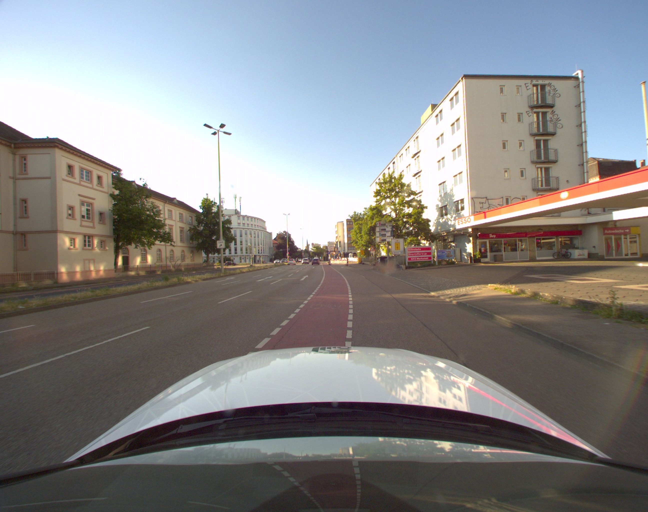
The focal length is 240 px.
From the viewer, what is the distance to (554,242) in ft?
80.8

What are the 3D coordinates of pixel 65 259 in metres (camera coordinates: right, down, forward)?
(-24.90, 0.42, 22.93)

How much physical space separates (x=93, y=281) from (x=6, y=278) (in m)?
5.70

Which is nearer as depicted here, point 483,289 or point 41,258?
point 483,289

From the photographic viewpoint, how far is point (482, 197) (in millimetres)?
23747

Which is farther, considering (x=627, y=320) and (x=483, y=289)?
(x=483, y=289)

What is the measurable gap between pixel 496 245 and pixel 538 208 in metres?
14.6

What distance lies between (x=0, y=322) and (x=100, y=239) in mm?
26220

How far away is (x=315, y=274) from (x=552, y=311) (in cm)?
1762

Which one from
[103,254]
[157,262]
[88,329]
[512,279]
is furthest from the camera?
[157,262]

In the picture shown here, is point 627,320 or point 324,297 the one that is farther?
point 324,297

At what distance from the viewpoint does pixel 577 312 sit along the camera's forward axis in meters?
5.37

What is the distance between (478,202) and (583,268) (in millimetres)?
10946

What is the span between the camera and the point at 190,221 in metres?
53.2

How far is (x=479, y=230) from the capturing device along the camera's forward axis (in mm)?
23703

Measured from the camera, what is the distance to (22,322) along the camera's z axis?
21.0 feet

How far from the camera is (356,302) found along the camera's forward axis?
27.2ft

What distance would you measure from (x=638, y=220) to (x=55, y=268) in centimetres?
5580

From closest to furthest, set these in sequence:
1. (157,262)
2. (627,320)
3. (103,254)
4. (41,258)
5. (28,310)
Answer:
1. (627,320)
2. (28,310)
3. (41,258)
4. (103,254)
5. (157,262)

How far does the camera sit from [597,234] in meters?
23.5

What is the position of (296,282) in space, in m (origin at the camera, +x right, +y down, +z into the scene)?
(-1.95, 1.72, 14.94)

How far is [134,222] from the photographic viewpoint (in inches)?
1110

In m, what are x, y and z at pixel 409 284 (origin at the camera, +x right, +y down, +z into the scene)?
(4.45, 1.59, 13.26)
